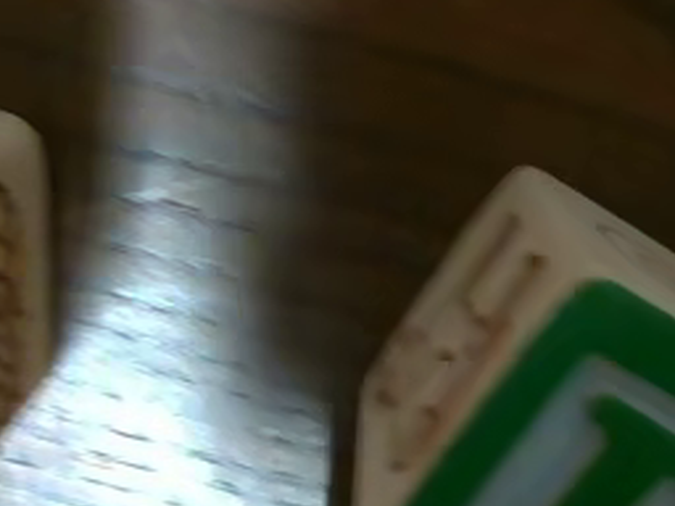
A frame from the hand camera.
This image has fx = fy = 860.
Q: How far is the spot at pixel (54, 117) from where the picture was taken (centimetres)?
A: 8.2
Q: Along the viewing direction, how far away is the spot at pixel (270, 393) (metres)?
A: 0.090
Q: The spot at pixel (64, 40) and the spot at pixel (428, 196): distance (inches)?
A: 1.4
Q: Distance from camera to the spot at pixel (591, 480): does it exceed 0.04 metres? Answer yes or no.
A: yes
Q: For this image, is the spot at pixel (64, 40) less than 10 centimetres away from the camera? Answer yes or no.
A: yes
